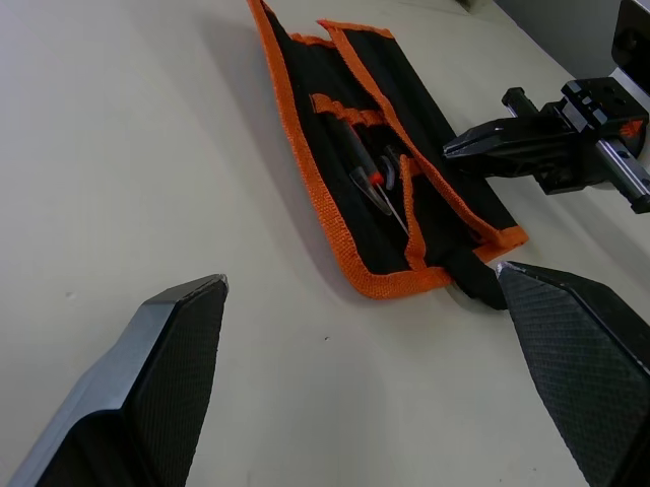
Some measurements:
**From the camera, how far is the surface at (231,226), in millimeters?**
approx. 140 mm

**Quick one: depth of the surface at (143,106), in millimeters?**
approx. 151 mm

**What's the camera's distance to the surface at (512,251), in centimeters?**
approx. 23.4 cm

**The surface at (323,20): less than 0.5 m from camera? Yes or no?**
yes

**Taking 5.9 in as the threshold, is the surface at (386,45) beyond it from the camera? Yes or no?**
yes

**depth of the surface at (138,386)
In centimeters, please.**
approx. 5.9 cm

